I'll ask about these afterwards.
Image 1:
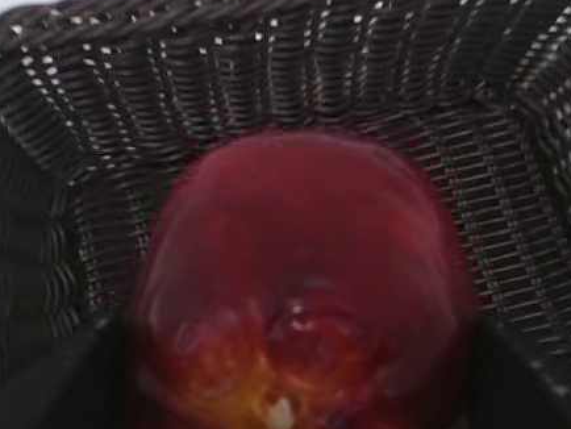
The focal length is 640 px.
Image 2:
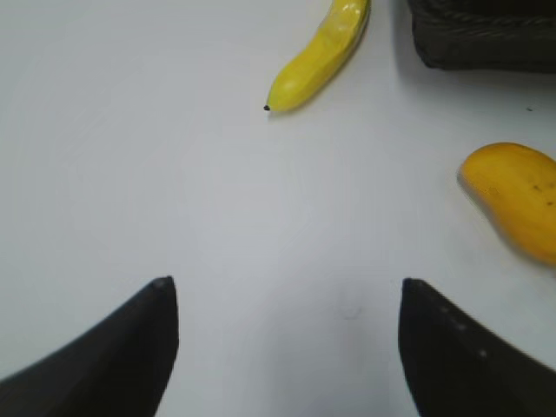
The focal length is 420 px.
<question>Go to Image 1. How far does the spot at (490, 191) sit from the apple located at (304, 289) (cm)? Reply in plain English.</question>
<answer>Straight line: 23.5 cm.</answer>
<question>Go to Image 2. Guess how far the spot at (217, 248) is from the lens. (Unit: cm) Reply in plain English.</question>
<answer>It's about 36.8 cm away.</answer>
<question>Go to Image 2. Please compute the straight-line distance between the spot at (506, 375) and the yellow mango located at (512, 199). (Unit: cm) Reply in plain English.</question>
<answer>Just about 28.2 cm.</answer>
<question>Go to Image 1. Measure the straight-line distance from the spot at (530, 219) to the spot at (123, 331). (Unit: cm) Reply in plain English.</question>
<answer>25.0 cm or so.</answer>
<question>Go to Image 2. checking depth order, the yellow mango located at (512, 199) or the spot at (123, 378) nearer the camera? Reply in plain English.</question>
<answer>The spot at (123, 378), I think.</answer>
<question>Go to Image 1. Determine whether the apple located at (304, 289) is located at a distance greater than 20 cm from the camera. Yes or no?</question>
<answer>No.</answer>
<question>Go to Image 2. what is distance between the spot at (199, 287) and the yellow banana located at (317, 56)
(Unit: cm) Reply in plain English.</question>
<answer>It's about 21.9 cm.</answer>
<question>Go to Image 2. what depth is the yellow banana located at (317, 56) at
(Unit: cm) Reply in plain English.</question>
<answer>Close to 35.9 cm.</answer>
